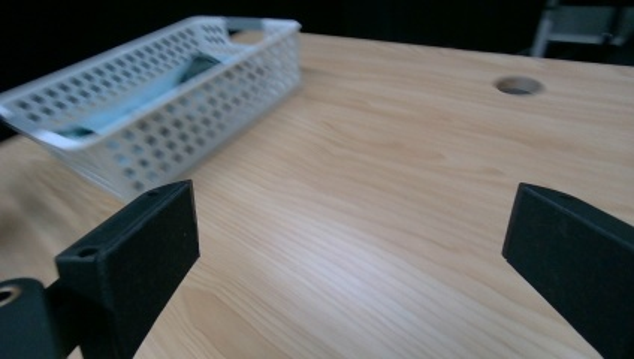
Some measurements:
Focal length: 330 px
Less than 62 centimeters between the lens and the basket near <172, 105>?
yes
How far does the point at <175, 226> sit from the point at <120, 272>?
about 2.1 centimeters
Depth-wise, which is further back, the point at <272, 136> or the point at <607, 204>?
the point at <272, 136>
